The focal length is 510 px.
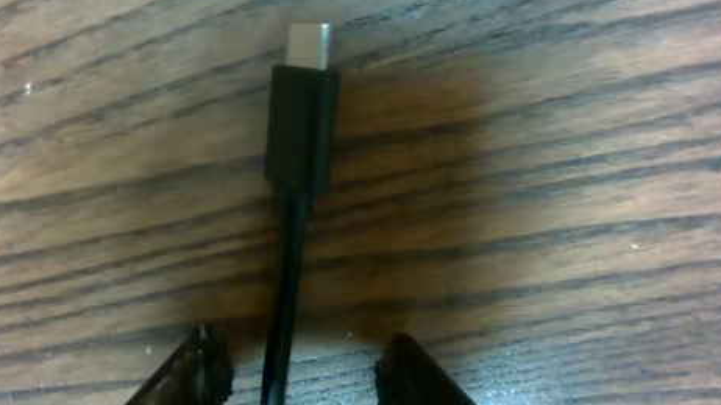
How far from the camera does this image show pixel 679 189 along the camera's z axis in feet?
0.305

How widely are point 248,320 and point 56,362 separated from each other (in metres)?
0.043

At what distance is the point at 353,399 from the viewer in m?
0.104

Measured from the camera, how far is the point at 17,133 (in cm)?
9.0

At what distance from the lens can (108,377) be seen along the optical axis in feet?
0.337

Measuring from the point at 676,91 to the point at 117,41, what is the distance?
97mm

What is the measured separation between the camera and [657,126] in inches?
3.55

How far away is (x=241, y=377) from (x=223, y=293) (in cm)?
1.8

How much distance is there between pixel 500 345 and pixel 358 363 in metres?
0.027

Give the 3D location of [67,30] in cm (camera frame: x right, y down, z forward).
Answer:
(-5.3, -3.1, 8.5)

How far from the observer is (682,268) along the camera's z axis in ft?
0.317

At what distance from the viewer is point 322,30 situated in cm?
8.4

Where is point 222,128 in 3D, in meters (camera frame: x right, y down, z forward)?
(-0.025, -0.014, 0.090)

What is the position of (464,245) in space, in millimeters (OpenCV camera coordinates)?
(19, 8, 95)

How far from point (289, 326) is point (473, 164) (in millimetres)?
46

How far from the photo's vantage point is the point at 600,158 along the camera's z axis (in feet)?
0.300

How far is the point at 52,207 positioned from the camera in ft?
0.307

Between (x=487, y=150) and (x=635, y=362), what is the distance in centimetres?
5.0
